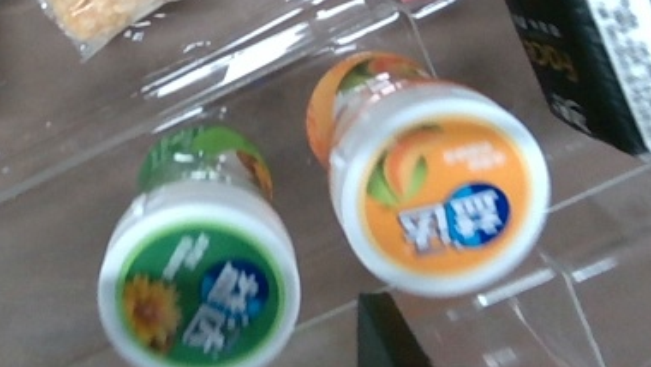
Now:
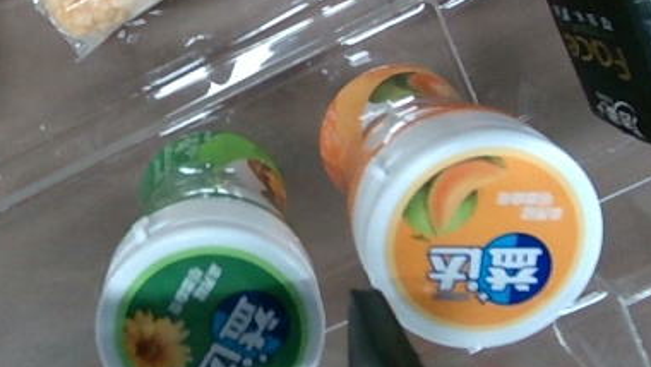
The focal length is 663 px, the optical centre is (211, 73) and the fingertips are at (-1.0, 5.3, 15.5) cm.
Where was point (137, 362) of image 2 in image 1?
[134, 322]
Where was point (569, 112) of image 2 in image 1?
[533, 112]
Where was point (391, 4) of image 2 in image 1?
[371, 11]
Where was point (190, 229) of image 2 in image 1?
[182, 204]
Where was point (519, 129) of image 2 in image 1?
[472, 97]
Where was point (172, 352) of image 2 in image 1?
[165, 313]
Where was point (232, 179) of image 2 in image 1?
[222, 166]
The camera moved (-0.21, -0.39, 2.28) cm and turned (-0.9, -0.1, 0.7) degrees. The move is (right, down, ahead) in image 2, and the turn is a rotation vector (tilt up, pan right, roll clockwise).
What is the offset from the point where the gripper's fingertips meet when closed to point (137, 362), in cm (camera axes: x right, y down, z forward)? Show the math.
In image 1: (134, 322)
Lens distortion: small
Without the rotation = (134, 322) rotated by (0.9, 0.1, -0.7) degrees = (139, 311)
Shift in y = 311 − 362 = -51 px
Pixels from centre = 311 − 73 = 238 px
Depth = (focal length × move down − pixels from centre × move ahead) ÷ shift = (663 × (-0.39) − 238 × 2.28) ÷ (-51) = (-258.57 − 542.64) ÷ (-51) = -801.21 ÷ (-51) = 15.7 cm
Right of the camera = (x − centre x) × depth ÷ focal length = (137 − 211) × 15.7 ÷ 663 = -1.8 cm
Down from the camera = (y − centre y) × depth ÷ focal length = (362 − 73) × 15.7 ÷ 663 = 6.8 cm
Offset = (right, down, depth) − fingertips = (-1.8, 6.8, 15.7) − (-1.0, 5.3, 15.5) = (-0.8, 1.5, 0.2) cm
Would closing now pinch that exact spot? maybe
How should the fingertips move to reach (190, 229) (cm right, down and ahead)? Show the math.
In image 1: (182, 204)
Lens distortion: small
Without the rotation = (182, 204) rotated by (0.9, 0.1, -0.7) degrees = (185, 194)
Shift in y = 194 − 229 = -35 px
Pixels from centre = 194 − 73 = 121 px
Depth = (focal length × move down − pixels from centre × move ahead) ÷ shift = (663 × (-0.39) − 121 × 2.28) ÷ (-35) = (-258.57 − 275.88) ÷ (-35) = -534.45 ÷ (-35) = 15.3 cm
Right of the camera = (x − centre x) × depth ÷ focal length = (190 − 211) × 15.3 ÷ 663 = -0.5 cm
Down from the camera = (y − centre y) × depth ÷ focal length = (229 − 73) × 15.3 ÷ 663 = 3.6 cm
Offset = (right, down, depth) − fingertips = (-0.5, 3.6, 15.3) − (-1.0, 5.3, 15.5) = (0.5, -1.7, -0.2) cm
Would closing now pinch that exact spot? maybe
